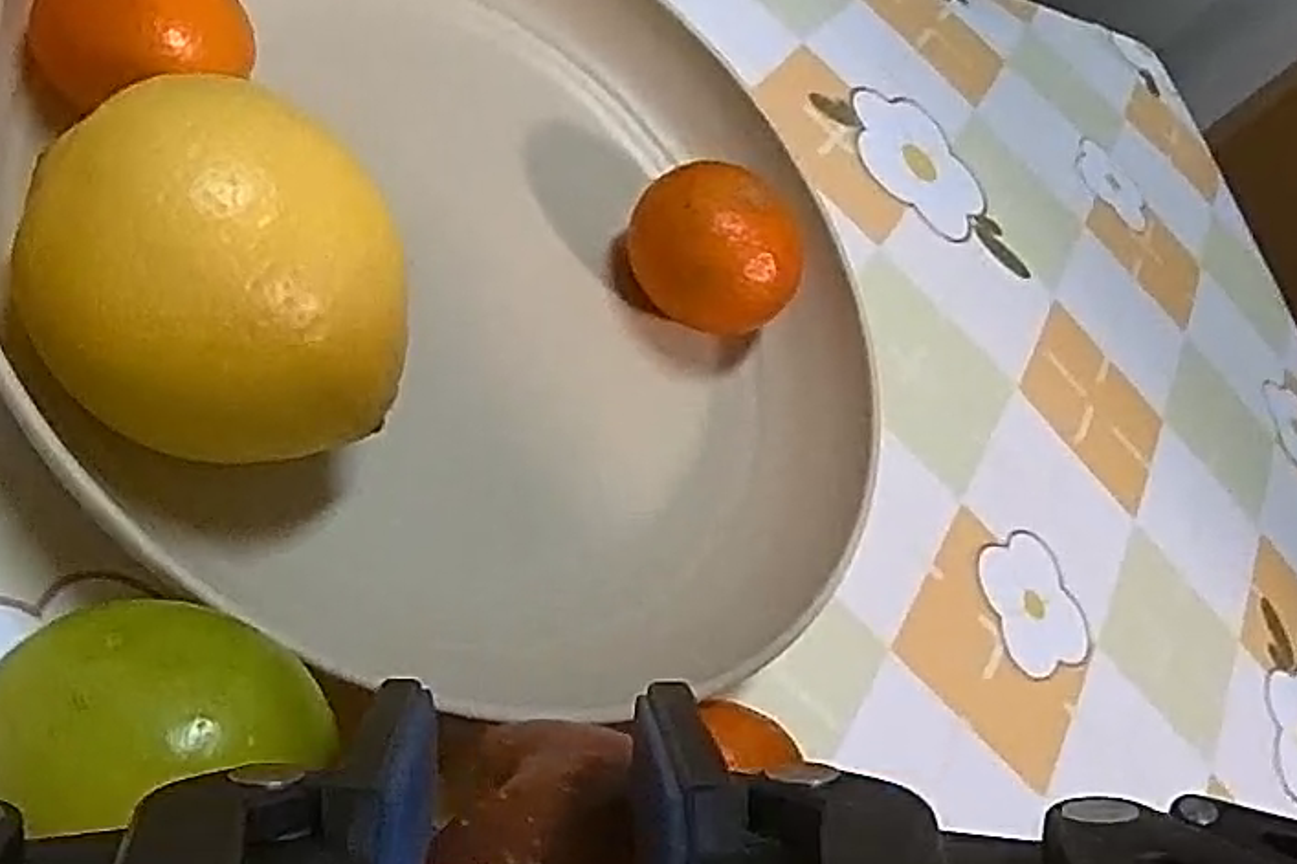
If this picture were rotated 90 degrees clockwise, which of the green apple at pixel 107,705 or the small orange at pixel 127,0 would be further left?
The green apple
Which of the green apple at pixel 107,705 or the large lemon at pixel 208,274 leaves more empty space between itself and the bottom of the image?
The large lemon
